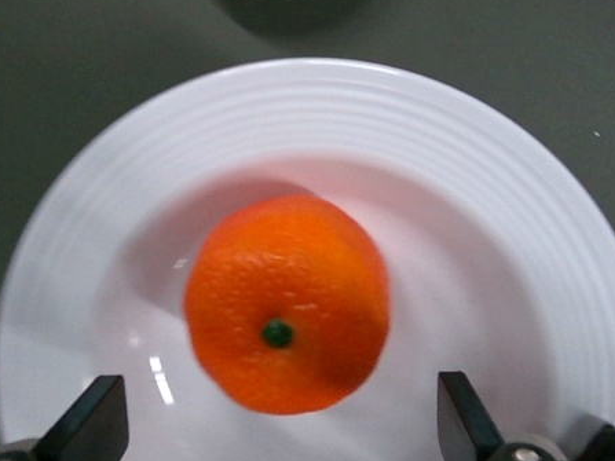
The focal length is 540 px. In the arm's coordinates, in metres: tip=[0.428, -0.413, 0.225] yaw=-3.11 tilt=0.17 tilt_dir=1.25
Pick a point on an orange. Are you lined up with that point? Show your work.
Orange: pixel (285, 306)
Where the gripper would land: (286, 395)
Error right in the picture: about 0.000 m
Error up in the picture: about 0.031 m
Picture right, in the arm's axes = (cos(yaw), sin(yaw)) = (cos(-3.11), sin(-3.11)) = (-1.000, -0.032)
Picture up, in the arm's axes = (-sin(yaw), cos(yaw)) = (0.032, -1.000)
Move = error right * picture right + error up * picture up = 0.000 * (-1.000, -0.032) + 0.031 * (0.032, -1.000) = (0.001, -0.031) m
Target = tip + move = (0.428, -0.413) + (0.001, -0.031) = (0.429, -0.444) m
Length of the move = sqrt(0.001^2 + (-0.031)^2) = 0.031 m
Lined up (within 0.02 m)? 0.031 >= 0.02, so no
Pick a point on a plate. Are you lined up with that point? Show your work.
Plate: pixel (520, 227)
Where the gripper would land: (286, 395)
Error right in the picture: about 0.080 m
Error up in the picture: about 0.047 m
Picture right, in the arm's axes = (cos(yaw), sin(yaw)) = (cos(-3.11), sin(-3.11)) = (-1.000, -0.032)
Picture up, in the arm's axes = (-sin(yaw), cos(yaw)) = (0.032, -1.000)
Move = error right * picture right + error up * picture up = 0.080 * (-1.000, -0.032) + 0.047 * (0.032, -1.000) = (-0.078, -0.050) m
Target = tip + move = (0.428, -0.413) + (-0.078, -0.050) = (0.350, -0.463) m
Length of the move = sqrt((-0.078)^2 + (-0.050)^2) = 0.093 m
Lined up (within 0.02 m)? 0.093 >= 0.02, so no
